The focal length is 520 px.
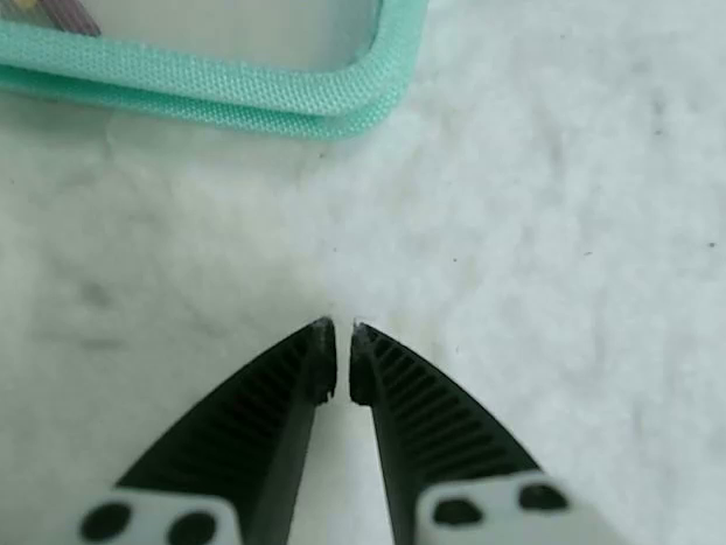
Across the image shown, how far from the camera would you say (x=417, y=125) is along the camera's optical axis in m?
0.155

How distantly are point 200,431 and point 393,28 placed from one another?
11.3cm

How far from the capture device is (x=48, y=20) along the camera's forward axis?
15.6 centimetres

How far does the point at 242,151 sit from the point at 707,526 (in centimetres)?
16.5

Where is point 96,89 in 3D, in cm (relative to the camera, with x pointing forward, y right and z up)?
(15.0, -7.5, 5.1)

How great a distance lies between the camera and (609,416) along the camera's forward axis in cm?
14.2

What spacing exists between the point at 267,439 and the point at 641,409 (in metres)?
0.104

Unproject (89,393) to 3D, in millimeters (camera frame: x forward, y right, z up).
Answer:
(146, -75, -33)

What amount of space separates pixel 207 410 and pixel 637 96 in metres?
0.146

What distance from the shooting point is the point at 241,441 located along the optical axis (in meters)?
0.095

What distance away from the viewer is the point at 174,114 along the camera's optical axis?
0.495 feet

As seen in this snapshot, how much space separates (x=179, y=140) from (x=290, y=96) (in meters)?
0.040

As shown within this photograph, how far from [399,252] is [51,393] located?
0.339ft

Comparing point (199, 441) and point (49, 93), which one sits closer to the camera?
point (199, 441)

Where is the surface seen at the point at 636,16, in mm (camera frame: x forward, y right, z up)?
(156, 82, 76)

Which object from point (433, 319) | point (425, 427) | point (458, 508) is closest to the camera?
point (458, 508)

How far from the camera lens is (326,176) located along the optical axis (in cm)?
15.4

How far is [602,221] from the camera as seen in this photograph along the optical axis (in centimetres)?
15.0

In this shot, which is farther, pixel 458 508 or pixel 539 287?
pixel 539 287

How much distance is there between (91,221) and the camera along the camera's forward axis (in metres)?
0.153

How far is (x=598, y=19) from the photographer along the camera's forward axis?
0.156 m

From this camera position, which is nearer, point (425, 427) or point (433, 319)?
point (425, 427)

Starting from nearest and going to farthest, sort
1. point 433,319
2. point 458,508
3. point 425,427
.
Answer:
point 458,508, point 425,427, point 433,319
